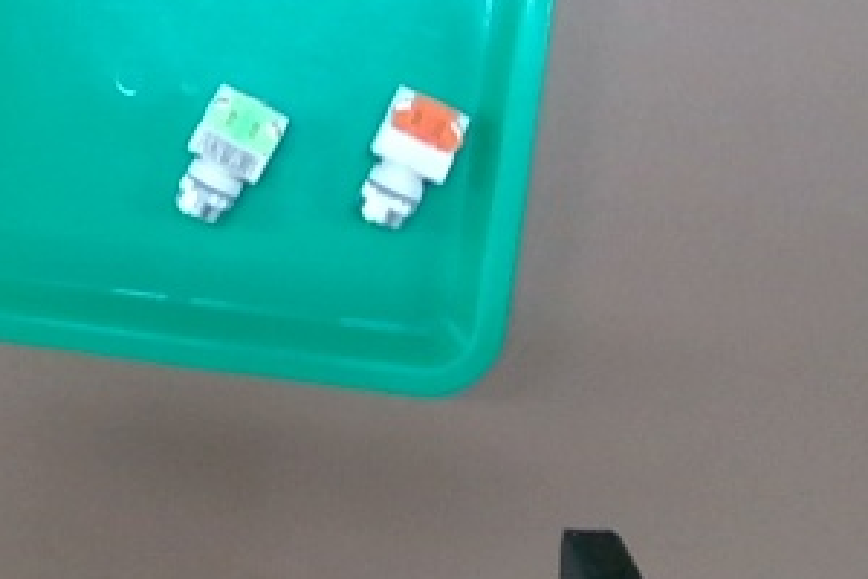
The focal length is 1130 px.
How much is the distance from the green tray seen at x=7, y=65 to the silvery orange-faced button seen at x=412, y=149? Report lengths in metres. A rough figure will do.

0.20 metres

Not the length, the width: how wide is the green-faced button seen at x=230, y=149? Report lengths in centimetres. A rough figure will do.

4 centimetres

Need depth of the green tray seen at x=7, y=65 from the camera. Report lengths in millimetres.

556 millimetres

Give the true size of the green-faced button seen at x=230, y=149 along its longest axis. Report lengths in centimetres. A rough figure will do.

6 centimetres

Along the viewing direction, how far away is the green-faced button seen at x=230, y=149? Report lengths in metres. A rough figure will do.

0.53 metres

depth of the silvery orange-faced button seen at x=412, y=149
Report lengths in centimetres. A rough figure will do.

53 centimetres

